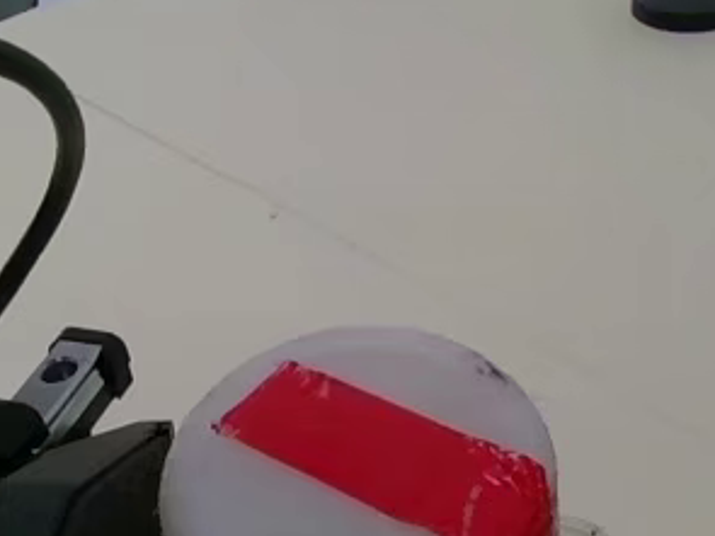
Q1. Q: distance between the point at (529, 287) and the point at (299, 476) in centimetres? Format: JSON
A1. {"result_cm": 30.7}

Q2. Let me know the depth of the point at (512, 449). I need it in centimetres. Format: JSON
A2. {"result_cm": 9.2}

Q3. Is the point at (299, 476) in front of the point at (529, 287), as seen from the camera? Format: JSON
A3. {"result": true}

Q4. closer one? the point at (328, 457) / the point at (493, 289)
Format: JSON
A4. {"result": "point at (328, 457)"}

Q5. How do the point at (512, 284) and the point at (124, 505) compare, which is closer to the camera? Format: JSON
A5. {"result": "point at (124, 505)"}

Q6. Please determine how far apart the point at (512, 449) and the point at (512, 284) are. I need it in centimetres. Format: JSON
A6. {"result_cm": 30.2}

